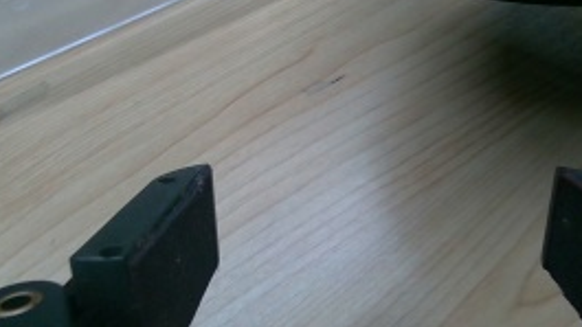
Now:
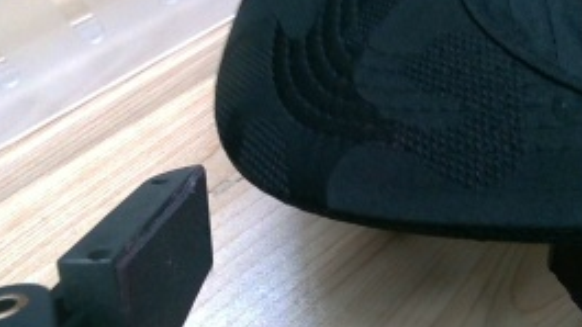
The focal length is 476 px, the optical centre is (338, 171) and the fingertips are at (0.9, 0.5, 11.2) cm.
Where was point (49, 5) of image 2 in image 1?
out of view
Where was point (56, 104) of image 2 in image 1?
[148, 1]
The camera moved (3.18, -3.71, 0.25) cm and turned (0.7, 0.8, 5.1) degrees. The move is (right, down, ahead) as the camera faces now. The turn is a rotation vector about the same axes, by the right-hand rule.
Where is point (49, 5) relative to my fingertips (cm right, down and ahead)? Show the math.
Match in image 1: out of view, so can't triangulate
Depth by eye ≈ 18.9 cm
Right of the camera ≈ -11.6 cm
Down from the camera ≈ -6.7 cm
Offset = (right, down, depth) - fingertips = (-11.6, -6.7, 18.9) - (0.9, 0.5, 11.2) = (-12.5, -7.2, 7.7) cm
Is that point where the fingertips would close? no
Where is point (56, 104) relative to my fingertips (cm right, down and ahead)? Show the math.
Match in image 1: (148, 1)
Lens distortion: small
Corrected for the turn = (148, 1) rotated by (-0.7, -0.8, -5.1) degrees = (127, 24)
Disparity in y = 24 - 104 = -80 px
Pixels from centre = 24 - 171 = -147 px
Depth = (focal length × move down - pixels from centre × move ahead) / disparity = (476 × (-3.71) - (-147) × 0.25) / (-80) = (-1765.96 - (-36.75)) / (-80) = -1729.21 / (-80) = 21.6 cm
Right of the camera = (x - centre x) × depth / focal length = (56 - 338) × 21.6 / 476 = -12.8 cm
Down from the camera = (y - centre y) × depth / focal length = (104 - 171) × 21.6 / 476 = -3.0 cm
Offset = (right, down, depth) - fingertips = (-12.8, -3.0, 21.6) - (0.9, 0.5, 11.2) = (-13.7, -3.5, 10.4) cm
Is that point where the fingertips would close? no
